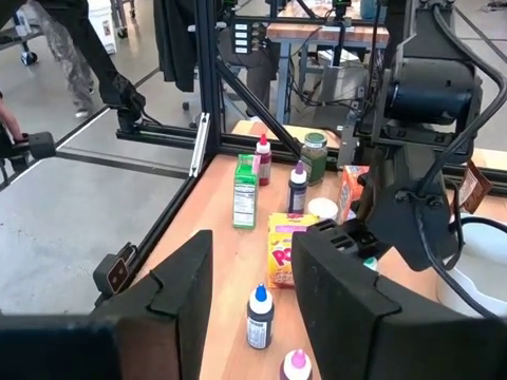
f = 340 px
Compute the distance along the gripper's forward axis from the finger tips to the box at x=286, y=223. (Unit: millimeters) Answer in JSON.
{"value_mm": 332}

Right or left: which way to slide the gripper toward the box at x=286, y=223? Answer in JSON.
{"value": "right"}

